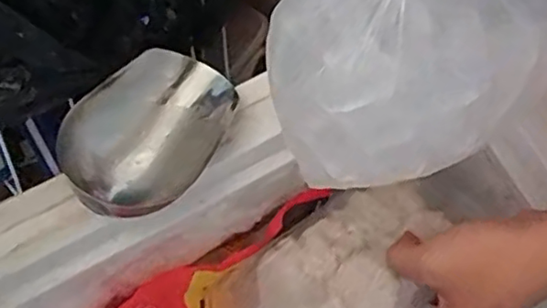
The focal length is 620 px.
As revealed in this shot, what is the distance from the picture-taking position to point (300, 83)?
0.309 metres

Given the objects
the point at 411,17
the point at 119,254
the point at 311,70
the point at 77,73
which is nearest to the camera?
the point at 411,17

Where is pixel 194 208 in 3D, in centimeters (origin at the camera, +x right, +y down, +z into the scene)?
(-5.2, 3.6, 41.5)

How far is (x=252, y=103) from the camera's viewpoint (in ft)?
1.354

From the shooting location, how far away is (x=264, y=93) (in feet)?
1.363

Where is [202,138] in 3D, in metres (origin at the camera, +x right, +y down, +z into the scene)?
(-0.044, -0.009, 0.381)

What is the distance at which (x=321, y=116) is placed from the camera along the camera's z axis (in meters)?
0.305

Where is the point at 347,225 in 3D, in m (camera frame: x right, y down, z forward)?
(0.053, 0.051, 0.441)

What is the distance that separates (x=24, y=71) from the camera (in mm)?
352

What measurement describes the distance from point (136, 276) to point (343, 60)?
23.6cm

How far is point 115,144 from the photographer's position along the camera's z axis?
380 millimetres

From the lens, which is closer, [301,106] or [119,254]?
[301,106]

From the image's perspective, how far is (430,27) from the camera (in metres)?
0.273

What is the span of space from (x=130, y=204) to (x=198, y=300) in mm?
153

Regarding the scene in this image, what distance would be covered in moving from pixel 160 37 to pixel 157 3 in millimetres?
24

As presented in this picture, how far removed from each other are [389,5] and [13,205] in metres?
0.269

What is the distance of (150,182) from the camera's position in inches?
14.53

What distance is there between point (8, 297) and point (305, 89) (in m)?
0.236

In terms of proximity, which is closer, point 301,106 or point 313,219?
point 301,106

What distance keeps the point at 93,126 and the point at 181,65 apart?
0.068m

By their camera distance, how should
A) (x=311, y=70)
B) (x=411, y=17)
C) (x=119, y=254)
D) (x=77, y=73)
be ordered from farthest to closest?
(x=119, y=254), (x=77, y=73), (x=311, y=70), (x=411, y=17)

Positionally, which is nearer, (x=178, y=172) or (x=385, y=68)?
(x=385, y=68)

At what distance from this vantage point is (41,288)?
1.312 feet
